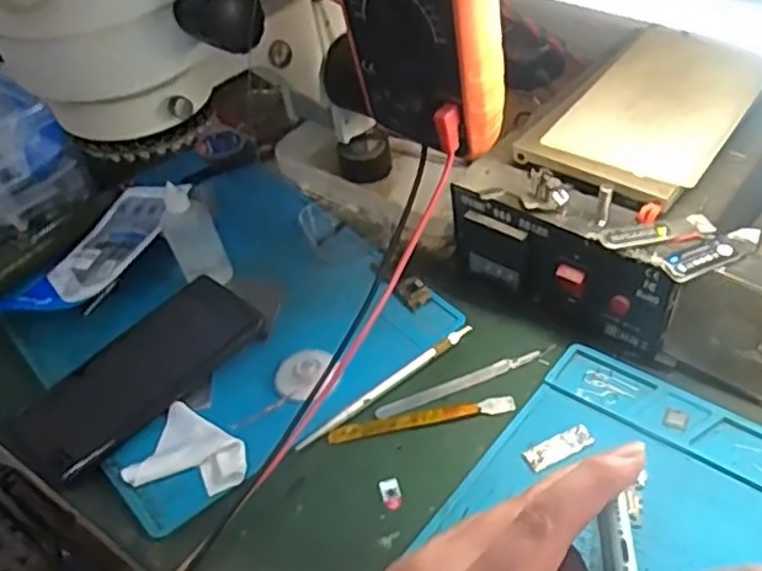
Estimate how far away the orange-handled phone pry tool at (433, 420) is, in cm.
45.6
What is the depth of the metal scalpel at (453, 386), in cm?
47.6
